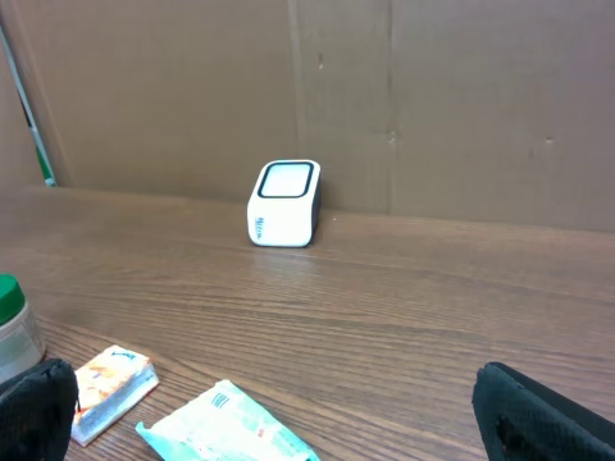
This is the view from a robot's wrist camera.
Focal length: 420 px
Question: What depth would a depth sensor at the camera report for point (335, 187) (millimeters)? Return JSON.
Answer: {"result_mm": 671}

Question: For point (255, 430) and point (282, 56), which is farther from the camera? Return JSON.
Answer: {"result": "point (282, 56)"}

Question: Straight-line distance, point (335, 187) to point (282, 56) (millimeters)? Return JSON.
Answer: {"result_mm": 214}

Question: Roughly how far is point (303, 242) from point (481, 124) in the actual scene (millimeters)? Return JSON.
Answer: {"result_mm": 274}

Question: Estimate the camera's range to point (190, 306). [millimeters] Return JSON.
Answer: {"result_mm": 455}

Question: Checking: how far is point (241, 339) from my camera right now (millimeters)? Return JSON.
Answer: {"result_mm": 399}

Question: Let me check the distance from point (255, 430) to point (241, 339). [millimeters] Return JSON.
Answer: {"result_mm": 134}

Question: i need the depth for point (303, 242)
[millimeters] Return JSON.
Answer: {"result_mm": 559}

